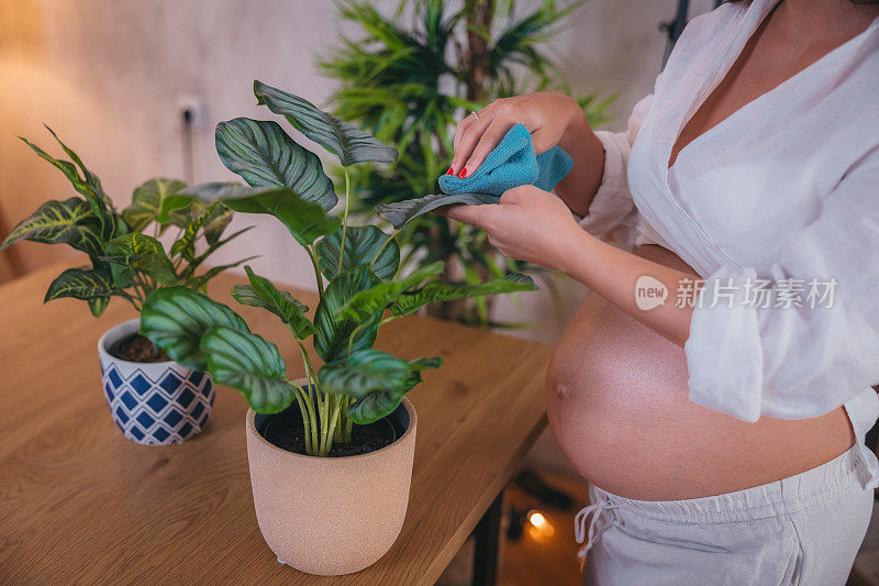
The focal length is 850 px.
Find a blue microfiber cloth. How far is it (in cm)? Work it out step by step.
Location: (512, 167)
Edges: (440, 185), (569, 155)
Apparent span = √((569 − 440)² + (185 − 155)²) = 132 px
Actual span ≈ 13.1 cm
Distance = focal length × actual span / apparent span = 850 × 13.1 / 132 = 84.4 cm
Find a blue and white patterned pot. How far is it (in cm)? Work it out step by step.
Location: (153, 395)
Edges: (98, 351), (199, 431)
Apparent span = √((199 − 98)² + (431 − 351)²) = 129 px
Actual span ≈ 14.5 cm
Distance = focal length × actual span / apparent span = 850 × 14.5 / 129 = 95.5 cm
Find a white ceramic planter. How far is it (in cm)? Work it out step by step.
Location: (332, 500)
Edges: (257, 511), (409, 485)
Apparent span = √((409 − 257)² + (511 − 485)²) = 154 px
Actual span ≈ 13.7 cm
Distance = focal length × actual span / apparent span = 850 × 13.7 / 154 = 75.6 cm
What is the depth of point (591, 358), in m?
0.934
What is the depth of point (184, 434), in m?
0.990
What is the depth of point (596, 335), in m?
0.944
